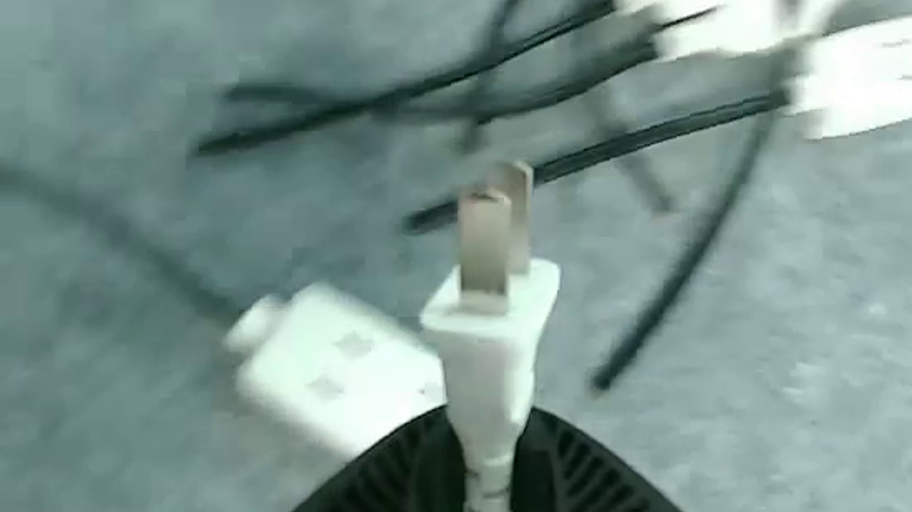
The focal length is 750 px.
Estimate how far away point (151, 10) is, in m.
0.194
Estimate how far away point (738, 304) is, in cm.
22.2
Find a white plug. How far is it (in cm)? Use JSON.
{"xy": [493, 327], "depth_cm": 8.5}
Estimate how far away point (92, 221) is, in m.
0.181
